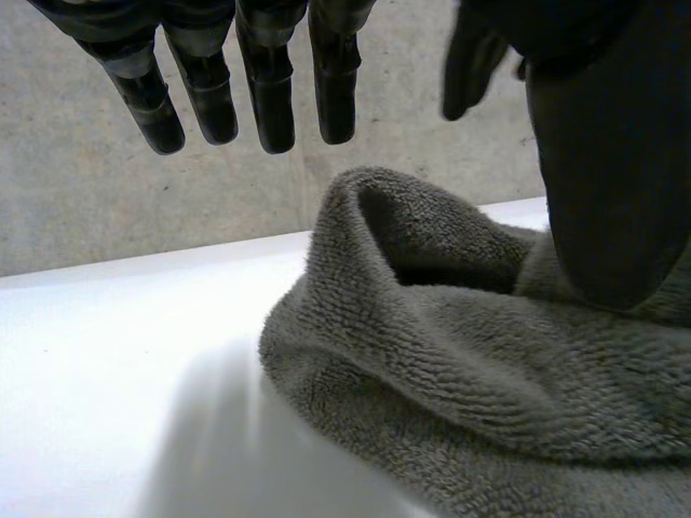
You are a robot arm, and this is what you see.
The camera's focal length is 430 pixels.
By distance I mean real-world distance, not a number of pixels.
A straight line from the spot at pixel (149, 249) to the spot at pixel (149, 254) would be 0.007 m long.
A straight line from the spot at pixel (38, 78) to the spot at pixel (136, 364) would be 0.510 m long.
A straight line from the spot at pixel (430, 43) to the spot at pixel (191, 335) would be 0.599 m long.
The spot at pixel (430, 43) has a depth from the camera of 0.690 m.
